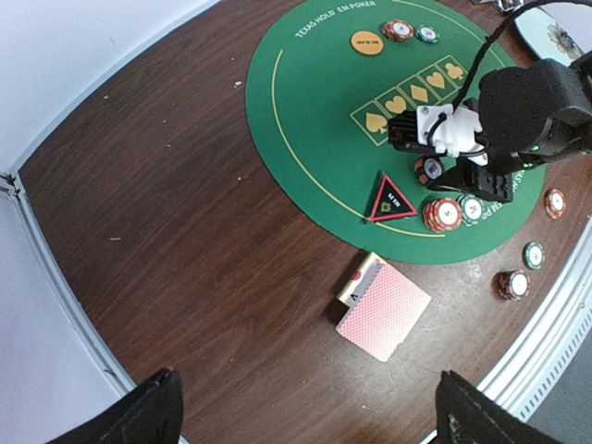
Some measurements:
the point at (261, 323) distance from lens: 34.5 cm
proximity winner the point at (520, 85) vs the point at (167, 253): the point at (520, 85)
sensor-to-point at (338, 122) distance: 38.3 cm
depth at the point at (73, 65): 33.5 cm
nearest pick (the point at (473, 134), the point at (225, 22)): the point at (473, 134)
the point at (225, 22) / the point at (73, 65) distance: 24.9 cm
